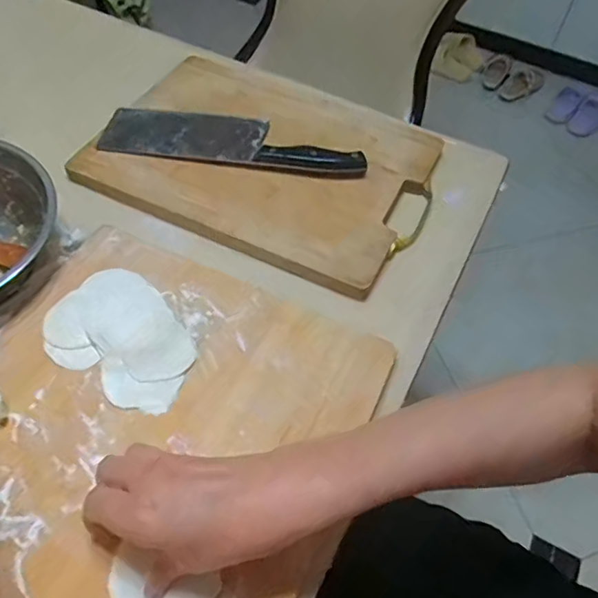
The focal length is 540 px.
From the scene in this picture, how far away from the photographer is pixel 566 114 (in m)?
2.20

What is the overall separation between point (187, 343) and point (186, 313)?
33mm

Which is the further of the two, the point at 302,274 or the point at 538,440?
the point at 302,274

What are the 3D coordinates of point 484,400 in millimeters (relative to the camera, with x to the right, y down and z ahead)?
(117, 64, 341)

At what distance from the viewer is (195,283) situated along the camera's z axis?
499 millimetres

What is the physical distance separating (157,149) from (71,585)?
1.392 ft

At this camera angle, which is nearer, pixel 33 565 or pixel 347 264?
pixel 33 565

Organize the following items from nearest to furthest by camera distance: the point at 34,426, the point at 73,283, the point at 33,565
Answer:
the point at 33,565 < the point at 34,426 < the point at 73,283

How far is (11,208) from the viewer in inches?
21.08

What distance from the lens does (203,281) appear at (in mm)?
501

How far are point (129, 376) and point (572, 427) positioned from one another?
0.32m

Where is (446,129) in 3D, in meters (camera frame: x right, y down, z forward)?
(0.678, -0.783, 2.501)

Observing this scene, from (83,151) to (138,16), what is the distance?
861 mm

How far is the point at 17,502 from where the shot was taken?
380 millimetres

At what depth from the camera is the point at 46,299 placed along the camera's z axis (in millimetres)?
477

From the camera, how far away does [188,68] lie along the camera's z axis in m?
0.70

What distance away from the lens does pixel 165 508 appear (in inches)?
12.04

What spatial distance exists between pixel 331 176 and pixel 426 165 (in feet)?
0.40

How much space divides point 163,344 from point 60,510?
14.1 centimetres

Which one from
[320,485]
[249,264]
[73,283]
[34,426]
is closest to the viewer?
[320,485]

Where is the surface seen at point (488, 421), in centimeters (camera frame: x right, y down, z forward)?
(11.7, 7.6, 33.7)

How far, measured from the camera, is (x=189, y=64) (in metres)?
0.70

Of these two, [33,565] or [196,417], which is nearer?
[33,565]
